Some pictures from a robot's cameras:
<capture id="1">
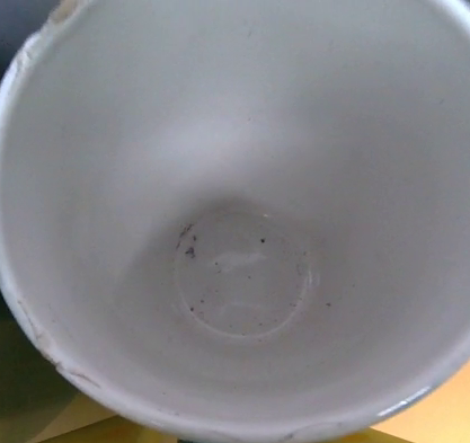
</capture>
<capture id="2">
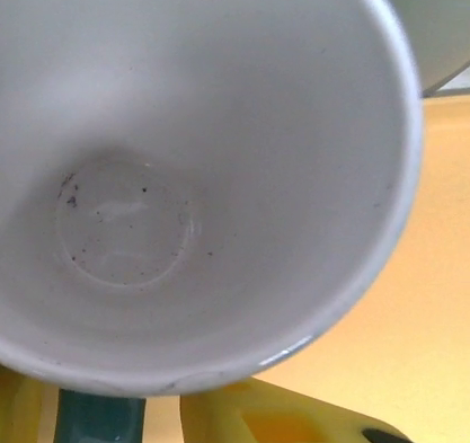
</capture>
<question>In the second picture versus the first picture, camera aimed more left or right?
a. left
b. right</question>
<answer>b.</answer>
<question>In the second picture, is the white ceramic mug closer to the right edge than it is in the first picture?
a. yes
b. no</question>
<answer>b.</answer>
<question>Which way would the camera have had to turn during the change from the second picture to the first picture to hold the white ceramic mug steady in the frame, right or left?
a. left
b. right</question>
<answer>b.</answer>
